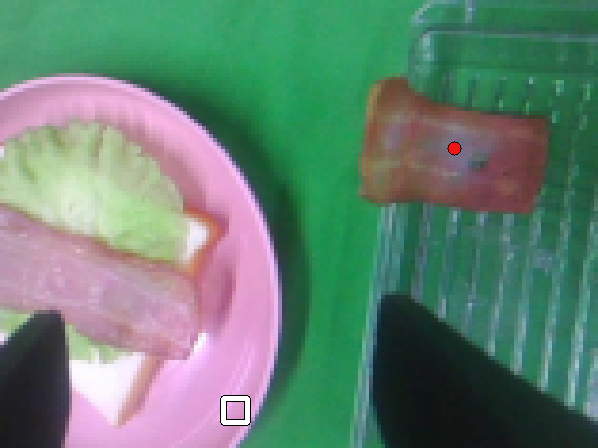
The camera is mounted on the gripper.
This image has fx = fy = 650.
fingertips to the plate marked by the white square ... Right by 0.6 inches / down by 5.3 inches / forward by 5.6 inches.
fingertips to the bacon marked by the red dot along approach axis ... 6.6 inches.
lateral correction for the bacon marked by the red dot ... Right.
